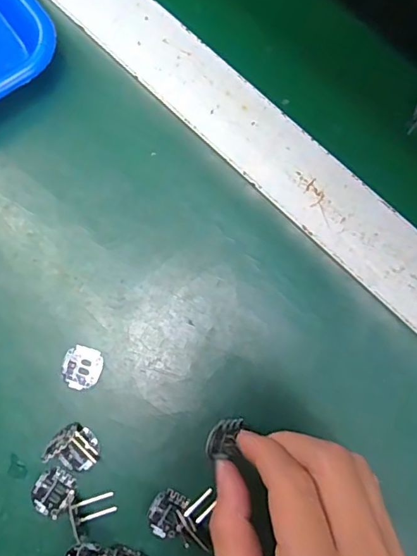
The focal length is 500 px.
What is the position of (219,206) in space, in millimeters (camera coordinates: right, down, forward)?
(7, -45, 313)

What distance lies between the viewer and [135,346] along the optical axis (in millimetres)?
301

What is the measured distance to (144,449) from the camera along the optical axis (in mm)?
291

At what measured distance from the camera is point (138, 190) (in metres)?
0.317

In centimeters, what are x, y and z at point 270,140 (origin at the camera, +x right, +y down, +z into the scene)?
(4.0, -8.9, 32.2)

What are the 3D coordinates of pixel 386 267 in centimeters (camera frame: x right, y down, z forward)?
(11.0, -0.7, 31.2)

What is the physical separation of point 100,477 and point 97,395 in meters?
0.045

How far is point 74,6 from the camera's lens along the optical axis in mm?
335

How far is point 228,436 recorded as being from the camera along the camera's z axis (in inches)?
10.59

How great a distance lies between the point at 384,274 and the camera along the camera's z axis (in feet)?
1.021

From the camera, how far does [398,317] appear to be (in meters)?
0.308

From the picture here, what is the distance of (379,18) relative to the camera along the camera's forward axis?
625 mm

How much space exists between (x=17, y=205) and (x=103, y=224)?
0.056 meters

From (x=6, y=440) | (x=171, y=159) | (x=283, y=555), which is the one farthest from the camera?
(x=171, y=159)

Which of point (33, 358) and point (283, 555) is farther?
point (33, 358)

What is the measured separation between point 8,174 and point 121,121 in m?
0.080

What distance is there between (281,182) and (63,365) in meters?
0.174

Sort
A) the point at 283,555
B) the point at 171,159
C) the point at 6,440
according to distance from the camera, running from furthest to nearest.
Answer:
the point at 171,159
the point at 6,440
the point at 283,555

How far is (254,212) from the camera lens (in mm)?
314

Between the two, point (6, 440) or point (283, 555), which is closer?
point (283, 555)

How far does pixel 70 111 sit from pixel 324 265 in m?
0.191
